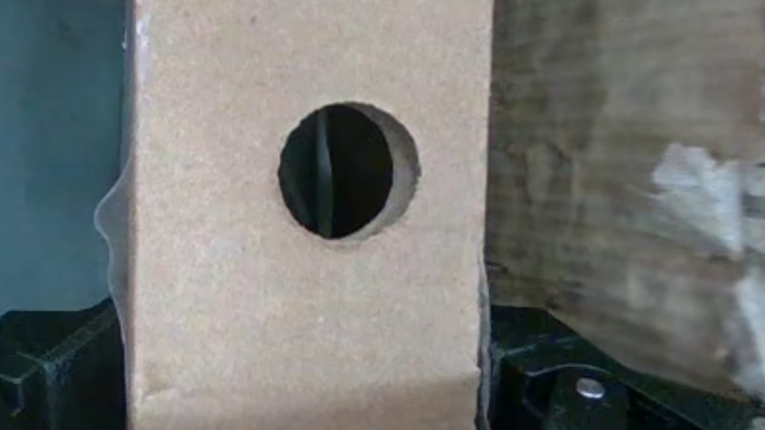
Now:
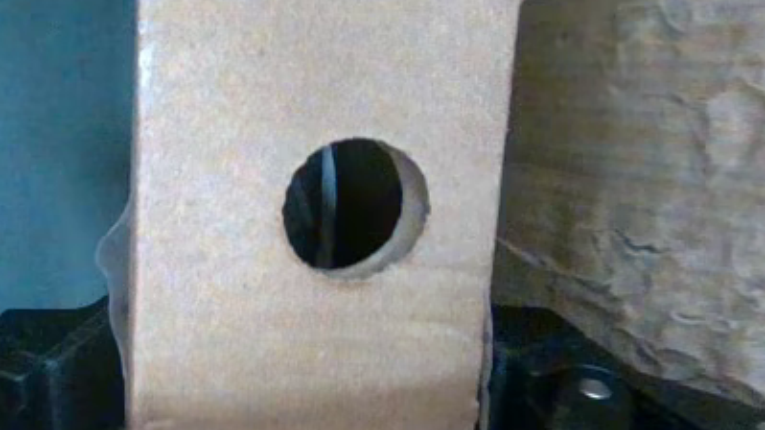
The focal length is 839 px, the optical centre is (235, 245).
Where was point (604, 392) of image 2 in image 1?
on the gripper
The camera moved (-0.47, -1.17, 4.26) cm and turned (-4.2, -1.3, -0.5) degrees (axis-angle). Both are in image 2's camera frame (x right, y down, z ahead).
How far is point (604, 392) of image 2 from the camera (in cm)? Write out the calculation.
In image 1: it moves with the camera, so can't triangulate
Estimated depth ≈ 11.2 cm
